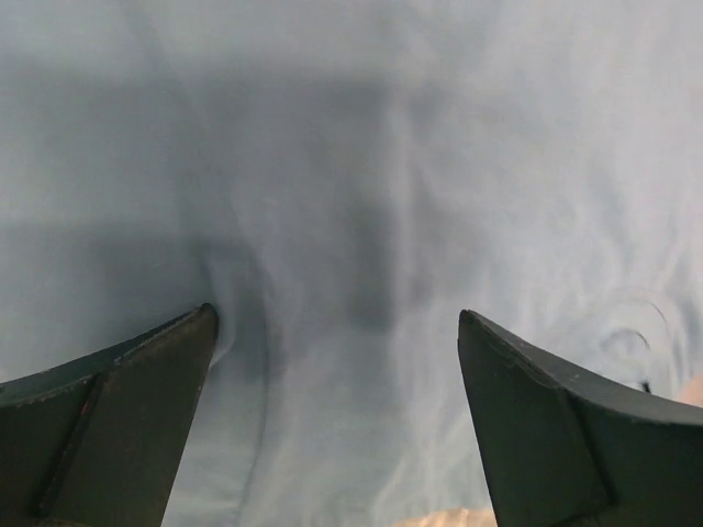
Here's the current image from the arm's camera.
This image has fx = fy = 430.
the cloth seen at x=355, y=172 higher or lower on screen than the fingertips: Higher.
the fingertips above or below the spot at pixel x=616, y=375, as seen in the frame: Above.
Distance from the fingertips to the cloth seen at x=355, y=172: 5.3 cm.
